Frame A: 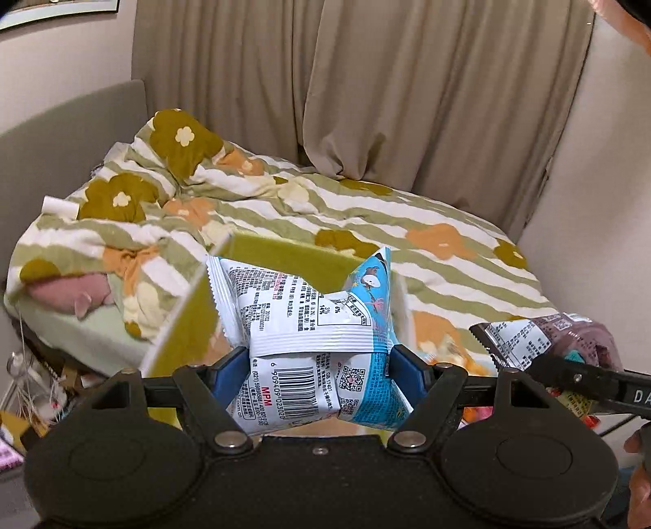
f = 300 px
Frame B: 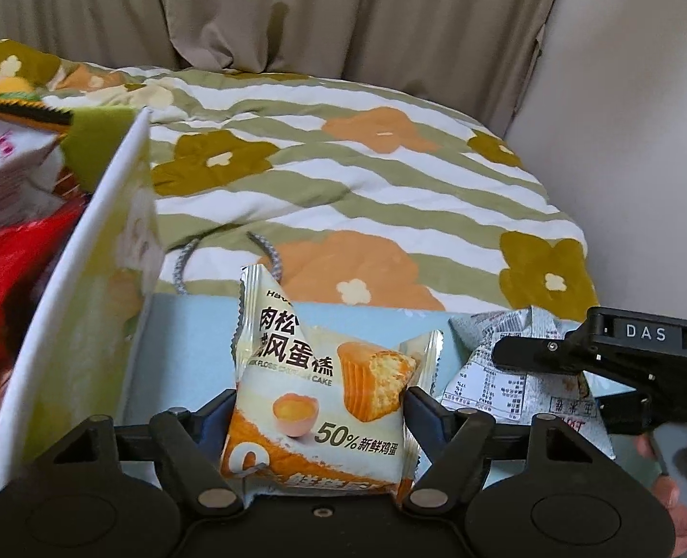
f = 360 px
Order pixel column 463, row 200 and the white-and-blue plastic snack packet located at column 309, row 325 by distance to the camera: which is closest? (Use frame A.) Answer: The white-and-blue plastic snack packet located at column 309, row 325 is the nearer one.
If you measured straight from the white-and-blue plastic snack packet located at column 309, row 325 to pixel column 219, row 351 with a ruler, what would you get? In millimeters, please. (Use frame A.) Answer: Just about 308 mm.
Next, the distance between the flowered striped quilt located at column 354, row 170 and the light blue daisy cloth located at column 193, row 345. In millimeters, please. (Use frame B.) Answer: Looks like 552 mm.
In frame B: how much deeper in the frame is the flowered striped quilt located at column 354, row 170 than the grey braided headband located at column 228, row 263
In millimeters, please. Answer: The flowered striped quilt located at column 354, row 170 is 188 mm farther back.
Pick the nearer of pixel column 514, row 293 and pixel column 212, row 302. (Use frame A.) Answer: I'd say pixel column 212, row 302.
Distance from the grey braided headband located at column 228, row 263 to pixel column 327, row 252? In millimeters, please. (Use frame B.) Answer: approx 151 mm
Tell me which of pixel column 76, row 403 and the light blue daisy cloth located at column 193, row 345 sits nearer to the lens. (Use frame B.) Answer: Pixel column 76, row 403.
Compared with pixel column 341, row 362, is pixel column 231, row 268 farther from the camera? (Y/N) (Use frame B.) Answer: Y
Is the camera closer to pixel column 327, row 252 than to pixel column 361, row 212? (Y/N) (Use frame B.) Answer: Y
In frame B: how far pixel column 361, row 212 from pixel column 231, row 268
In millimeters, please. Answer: About 263 mm, straight-line.
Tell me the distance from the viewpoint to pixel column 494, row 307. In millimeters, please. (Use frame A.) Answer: Estimated at 882 mm.
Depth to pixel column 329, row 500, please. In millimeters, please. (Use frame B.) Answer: Estimated at 58 mm.
